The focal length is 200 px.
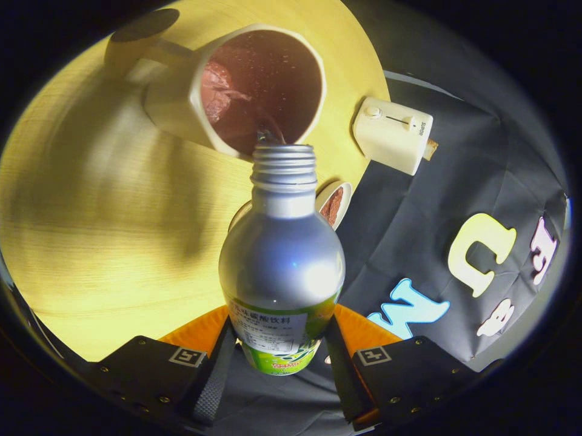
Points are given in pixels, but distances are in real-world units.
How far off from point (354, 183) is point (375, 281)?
1.414 feet

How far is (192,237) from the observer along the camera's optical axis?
0.27 metres

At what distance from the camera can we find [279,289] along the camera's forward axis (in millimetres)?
75

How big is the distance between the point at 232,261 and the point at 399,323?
33.77 inches

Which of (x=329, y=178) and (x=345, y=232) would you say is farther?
(x=345, y=232)

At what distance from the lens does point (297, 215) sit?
83 millimetres

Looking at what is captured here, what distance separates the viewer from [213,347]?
76 mm

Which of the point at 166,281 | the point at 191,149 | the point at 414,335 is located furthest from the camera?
the point at 414,335

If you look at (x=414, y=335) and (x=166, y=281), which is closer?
(x=166, y=281)

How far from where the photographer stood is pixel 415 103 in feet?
2.06

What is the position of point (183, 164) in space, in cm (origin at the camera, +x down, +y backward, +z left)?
(-7.4, -20.3, 12.5)

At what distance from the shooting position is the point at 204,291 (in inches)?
13.91

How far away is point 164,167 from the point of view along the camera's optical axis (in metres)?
0.19

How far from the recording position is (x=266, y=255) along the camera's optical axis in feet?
0.25

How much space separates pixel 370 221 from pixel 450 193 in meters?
0.37

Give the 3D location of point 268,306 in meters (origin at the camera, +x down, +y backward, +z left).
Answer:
(0.043, -0.077, 0.009)

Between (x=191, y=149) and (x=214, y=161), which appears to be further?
(x=214, y=161)

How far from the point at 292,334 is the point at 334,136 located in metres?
0.42

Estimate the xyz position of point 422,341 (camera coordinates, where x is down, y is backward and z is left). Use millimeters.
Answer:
(71, -65, -70)

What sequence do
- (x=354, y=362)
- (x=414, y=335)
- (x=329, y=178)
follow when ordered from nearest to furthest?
(x=354, y=362)
(x=329, y=178)
(x=414, y=335)

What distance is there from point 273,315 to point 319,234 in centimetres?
4.7

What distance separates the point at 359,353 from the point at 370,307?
0.76 metres

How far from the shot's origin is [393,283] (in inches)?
25.80
